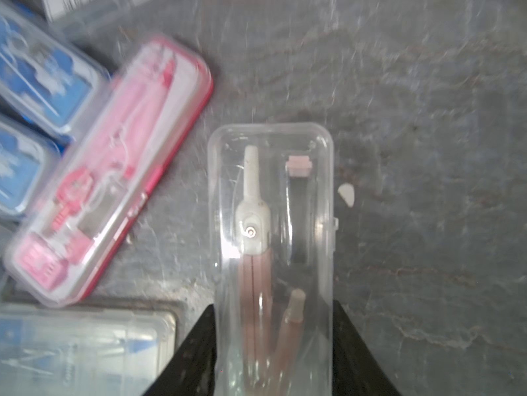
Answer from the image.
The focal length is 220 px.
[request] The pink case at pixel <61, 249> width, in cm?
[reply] 6
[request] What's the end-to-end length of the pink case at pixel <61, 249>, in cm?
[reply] 16
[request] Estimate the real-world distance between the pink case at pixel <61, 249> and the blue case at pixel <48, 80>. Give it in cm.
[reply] 10
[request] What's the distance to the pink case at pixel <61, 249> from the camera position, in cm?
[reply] 13
